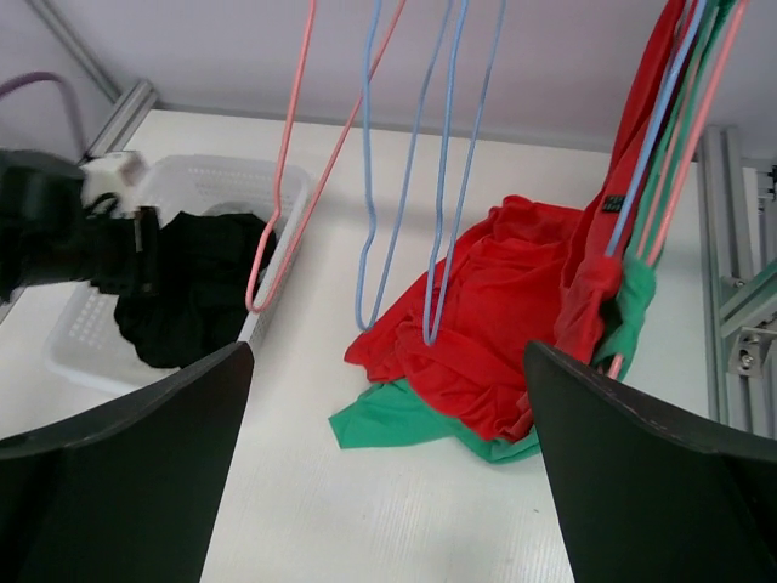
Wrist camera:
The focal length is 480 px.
Estimate how far from the lens the green cloth seen at <390, 415> is. Report lengths in centimetres.
=> 55.8
How far am I from the red garment seen at <503, 303>, measured at the fingertips? Report lengths in centimetres.
=> 43.0
